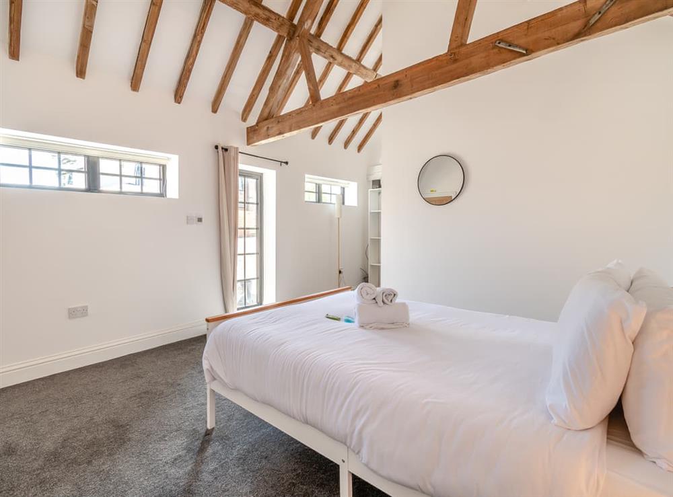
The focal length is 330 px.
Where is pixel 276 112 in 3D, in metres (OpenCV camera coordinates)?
(-0.72, -1.64, 3.98)

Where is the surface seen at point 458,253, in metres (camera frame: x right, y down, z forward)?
(1.24, 0.05, 3.37)

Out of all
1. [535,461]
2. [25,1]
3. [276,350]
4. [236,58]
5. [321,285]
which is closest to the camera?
[535,461]

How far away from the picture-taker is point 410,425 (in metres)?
1.09

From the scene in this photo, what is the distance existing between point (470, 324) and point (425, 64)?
193cm

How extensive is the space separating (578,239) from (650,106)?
1.06 metres

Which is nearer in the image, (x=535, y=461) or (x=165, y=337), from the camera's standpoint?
(x=535, y=461)

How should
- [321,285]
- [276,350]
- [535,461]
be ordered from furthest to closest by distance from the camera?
1. [321,285]
2. [276,350]
3. [535,461]

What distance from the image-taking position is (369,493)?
1.54 m

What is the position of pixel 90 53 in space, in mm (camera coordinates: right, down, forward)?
(-2168, -1720, 2914)

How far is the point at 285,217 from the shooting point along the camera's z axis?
15.7 ft

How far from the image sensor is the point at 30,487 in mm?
1593

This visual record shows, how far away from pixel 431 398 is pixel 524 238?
2.39 meters

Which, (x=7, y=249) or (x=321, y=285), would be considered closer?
(x=7, y=249)

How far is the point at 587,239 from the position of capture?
2.69 m

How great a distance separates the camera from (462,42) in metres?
2.33

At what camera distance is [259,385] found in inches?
62.8

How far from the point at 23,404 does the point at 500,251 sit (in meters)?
3.99

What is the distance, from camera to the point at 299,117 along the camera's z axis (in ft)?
11.2

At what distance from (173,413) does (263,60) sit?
3.74 metres

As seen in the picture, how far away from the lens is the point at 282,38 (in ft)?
12.2

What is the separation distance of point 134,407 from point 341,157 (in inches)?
181

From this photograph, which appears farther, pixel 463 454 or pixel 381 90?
pixel 381 90
